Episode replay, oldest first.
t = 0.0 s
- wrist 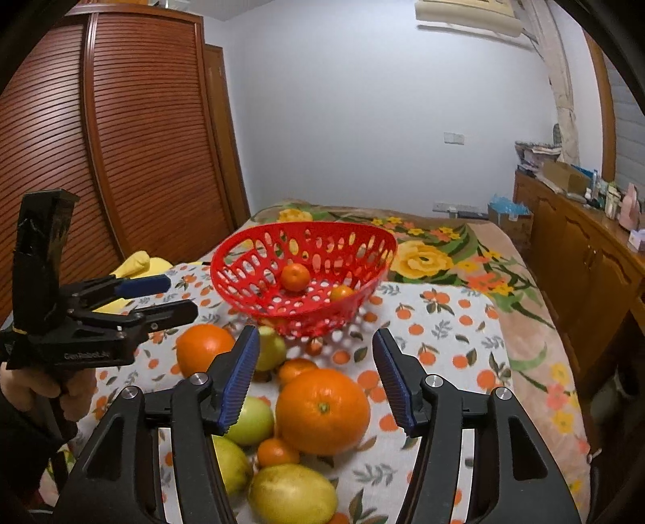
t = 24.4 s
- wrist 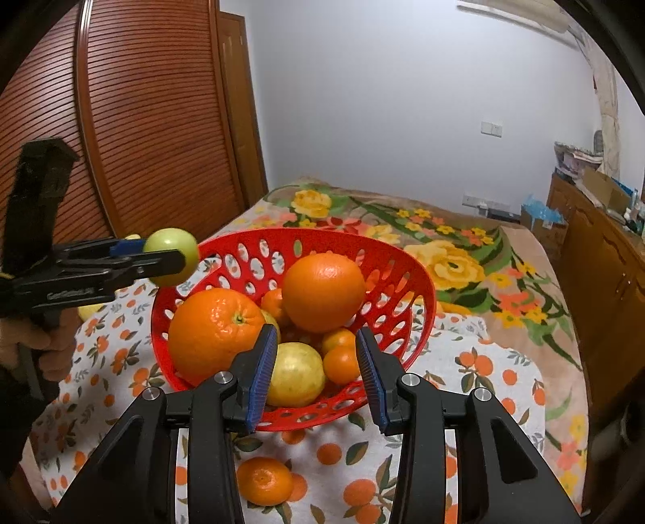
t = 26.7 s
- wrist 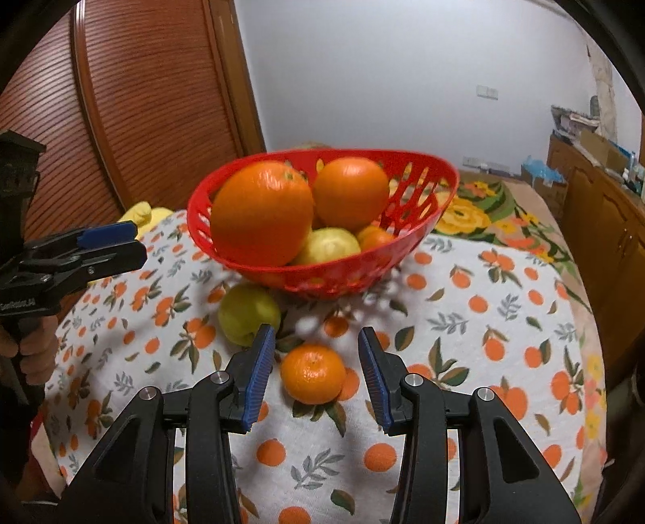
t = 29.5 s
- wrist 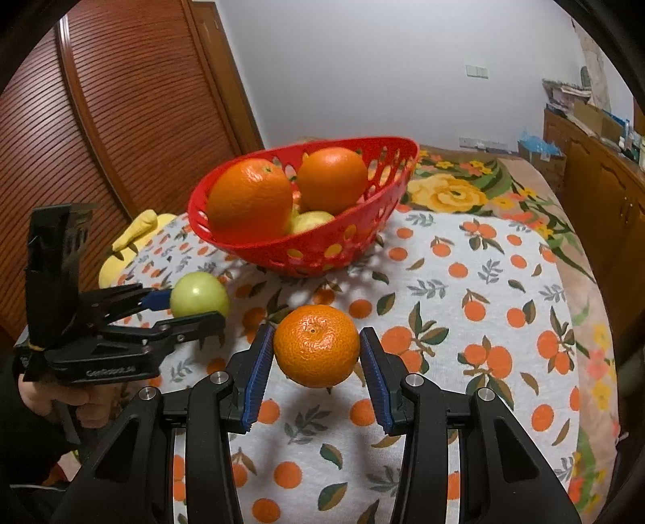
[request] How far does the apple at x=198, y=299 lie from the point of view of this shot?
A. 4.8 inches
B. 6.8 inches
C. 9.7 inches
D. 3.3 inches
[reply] B
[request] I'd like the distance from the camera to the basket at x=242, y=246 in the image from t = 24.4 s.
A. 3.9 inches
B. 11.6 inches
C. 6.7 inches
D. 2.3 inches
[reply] B
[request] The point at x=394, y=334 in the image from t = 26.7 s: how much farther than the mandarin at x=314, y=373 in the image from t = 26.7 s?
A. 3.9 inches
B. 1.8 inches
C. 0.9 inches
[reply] B
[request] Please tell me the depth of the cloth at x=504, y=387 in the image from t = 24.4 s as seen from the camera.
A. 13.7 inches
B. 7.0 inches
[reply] B
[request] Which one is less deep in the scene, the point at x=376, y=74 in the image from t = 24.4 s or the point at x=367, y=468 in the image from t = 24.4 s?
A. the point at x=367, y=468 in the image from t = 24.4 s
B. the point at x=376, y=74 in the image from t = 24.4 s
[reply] A
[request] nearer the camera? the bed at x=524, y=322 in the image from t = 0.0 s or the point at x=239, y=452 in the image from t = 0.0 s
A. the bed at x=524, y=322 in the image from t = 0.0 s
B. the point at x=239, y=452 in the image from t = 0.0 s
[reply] B
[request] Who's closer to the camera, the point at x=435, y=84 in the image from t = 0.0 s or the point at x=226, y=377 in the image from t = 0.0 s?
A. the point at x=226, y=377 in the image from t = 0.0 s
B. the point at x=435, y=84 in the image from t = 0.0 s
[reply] A
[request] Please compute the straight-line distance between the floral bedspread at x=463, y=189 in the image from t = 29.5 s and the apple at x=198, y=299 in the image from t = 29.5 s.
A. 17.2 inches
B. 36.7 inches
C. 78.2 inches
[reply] B
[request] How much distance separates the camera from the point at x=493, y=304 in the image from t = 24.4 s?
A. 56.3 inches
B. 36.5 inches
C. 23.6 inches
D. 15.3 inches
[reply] C
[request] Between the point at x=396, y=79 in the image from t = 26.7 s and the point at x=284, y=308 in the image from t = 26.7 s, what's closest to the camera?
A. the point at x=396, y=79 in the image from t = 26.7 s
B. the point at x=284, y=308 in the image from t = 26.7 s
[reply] B
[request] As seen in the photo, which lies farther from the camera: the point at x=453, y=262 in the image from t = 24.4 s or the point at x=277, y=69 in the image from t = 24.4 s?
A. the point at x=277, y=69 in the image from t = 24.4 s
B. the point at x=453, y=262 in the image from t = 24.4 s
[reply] A
